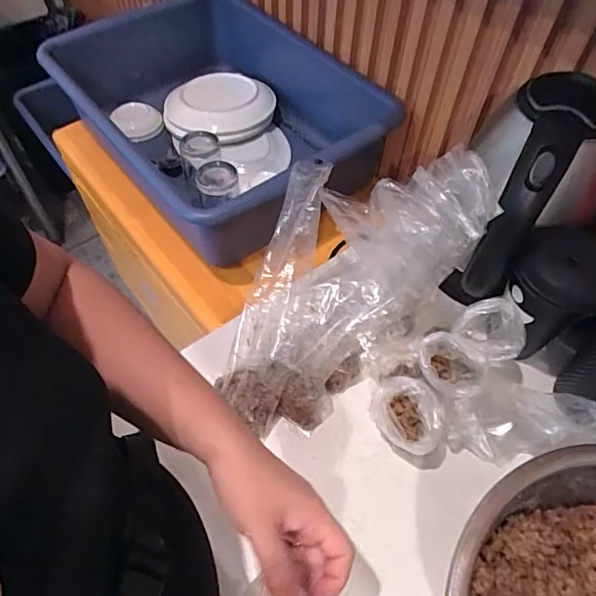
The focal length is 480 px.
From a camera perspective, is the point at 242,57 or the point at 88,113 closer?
the point at 88,113

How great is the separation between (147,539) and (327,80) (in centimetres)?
73.9

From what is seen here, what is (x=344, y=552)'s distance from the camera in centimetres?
30.7

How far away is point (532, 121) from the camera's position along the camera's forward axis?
421 millimetres

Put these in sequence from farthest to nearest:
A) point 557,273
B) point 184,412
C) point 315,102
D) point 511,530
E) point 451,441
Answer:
point 315,102, point 451,441, point 557,273, point 511,530, point 184,412

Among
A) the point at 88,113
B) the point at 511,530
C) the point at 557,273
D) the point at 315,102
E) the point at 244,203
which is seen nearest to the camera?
the point at 511,530

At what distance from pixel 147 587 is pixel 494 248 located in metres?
0.386

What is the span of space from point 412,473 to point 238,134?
618mm

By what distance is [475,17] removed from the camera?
0.544 meters

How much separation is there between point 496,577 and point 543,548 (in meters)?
0.045

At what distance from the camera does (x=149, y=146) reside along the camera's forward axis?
849 mm

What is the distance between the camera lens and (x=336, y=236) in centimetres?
72.9

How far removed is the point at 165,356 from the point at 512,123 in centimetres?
37.4

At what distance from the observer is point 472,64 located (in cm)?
60.2

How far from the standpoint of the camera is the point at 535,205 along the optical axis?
0.410 meters

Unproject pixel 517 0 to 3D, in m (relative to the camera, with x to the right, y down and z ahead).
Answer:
(0.234, -0.317, 0.508)

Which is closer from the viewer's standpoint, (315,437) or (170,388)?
(170,388)

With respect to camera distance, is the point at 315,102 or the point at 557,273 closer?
the point at 557,273

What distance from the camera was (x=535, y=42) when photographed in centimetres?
52.3

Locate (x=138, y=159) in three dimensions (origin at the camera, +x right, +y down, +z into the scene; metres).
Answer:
(-0.202, -0.174, 0.602)

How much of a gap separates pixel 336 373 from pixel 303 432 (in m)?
0.069

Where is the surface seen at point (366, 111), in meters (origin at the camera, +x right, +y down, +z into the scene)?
(0.112, -0.304, 0.779)

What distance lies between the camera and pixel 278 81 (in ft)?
2.967
